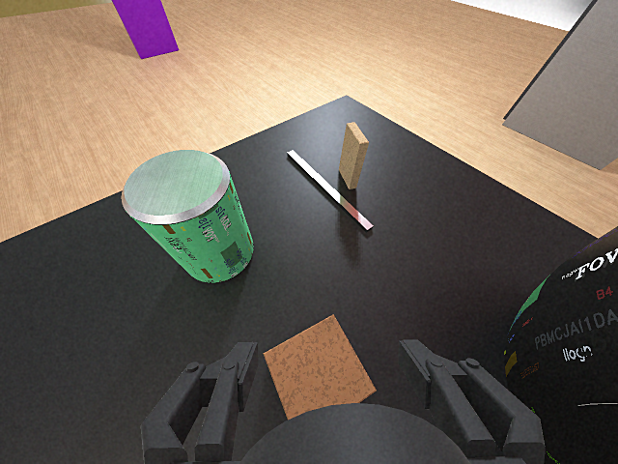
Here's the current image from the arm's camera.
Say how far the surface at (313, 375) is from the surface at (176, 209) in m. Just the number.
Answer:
0.147
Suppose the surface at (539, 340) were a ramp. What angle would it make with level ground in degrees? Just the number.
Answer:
77
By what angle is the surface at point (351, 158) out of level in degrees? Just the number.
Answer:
89
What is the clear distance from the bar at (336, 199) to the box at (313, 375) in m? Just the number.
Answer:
0.115
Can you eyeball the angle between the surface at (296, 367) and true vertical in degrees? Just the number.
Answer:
90
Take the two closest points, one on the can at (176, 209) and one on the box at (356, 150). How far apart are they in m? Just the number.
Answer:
0.145
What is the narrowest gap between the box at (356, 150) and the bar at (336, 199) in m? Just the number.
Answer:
0.020
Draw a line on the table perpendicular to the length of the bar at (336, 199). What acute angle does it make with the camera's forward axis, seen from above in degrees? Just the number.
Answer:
54
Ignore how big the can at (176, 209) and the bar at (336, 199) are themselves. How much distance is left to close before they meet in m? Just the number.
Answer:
0.115
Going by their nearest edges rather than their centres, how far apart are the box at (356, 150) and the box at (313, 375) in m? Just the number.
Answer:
0.178
